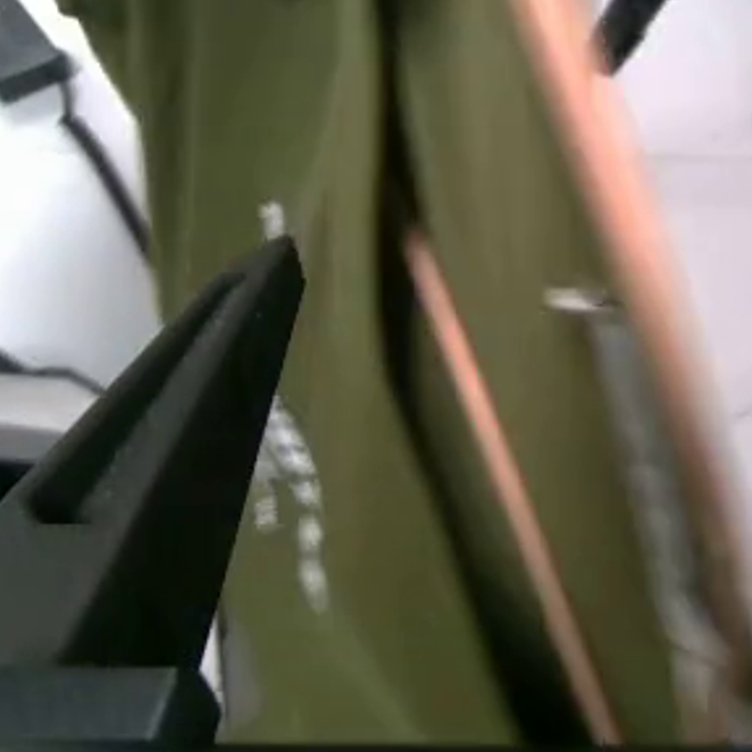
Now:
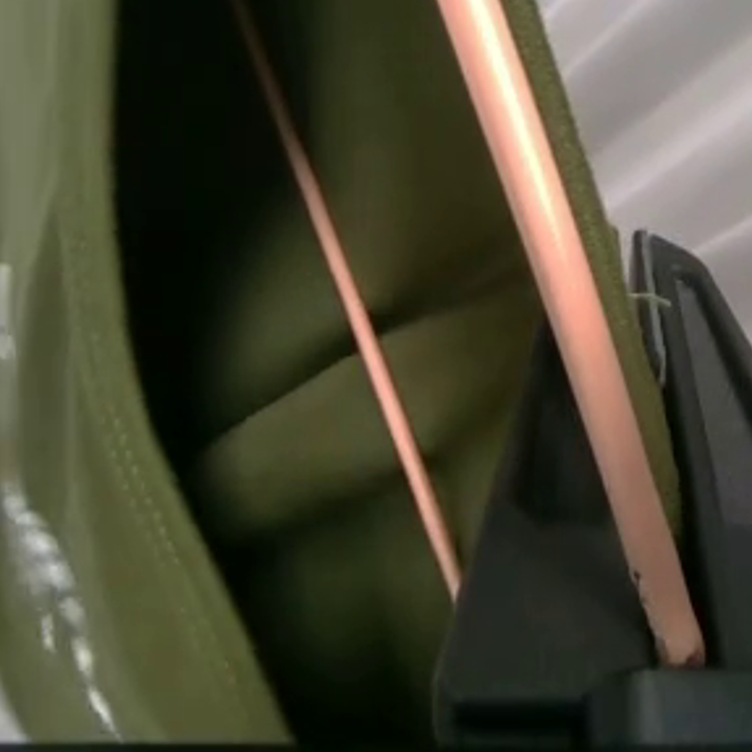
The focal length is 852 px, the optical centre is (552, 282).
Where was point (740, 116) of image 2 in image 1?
out of view
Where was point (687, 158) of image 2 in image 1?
out of view
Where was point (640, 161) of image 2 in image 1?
out of view
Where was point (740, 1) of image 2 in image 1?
out of view
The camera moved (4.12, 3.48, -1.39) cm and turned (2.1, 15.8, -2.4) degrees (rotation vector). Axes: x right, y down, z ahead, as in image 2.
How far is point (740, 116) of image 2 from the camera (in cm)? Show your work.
Same point in image 1: out of view, so can't triangulate
Estimated depth ≈ 127.9 cm
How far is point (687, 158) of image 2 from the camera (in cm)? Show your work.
Same point in image 1: out of view, so can't triangulate
Estimated depth ≈ 135.6 cm
